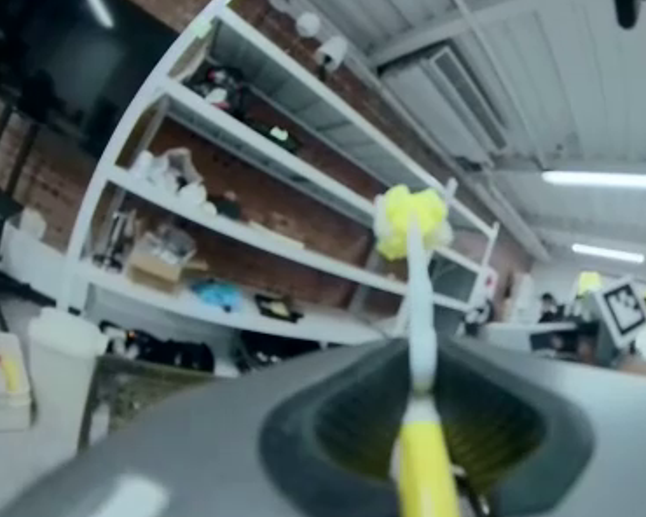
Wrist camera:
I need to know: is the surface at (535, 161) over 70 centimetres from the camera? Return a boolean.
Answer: true
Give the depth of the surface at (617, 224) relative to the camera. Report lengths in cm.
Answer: 223.7 centimetres
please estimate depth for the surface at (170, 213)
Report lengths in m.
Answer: 1.489 metres
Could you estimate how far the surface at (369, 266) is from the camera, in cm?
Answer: 238.5 centimetres
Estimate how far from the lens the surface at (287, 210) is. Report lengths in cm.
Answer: 198.4 centimetres
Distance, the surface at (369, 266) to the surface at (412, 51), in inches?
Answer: 74.5 inches
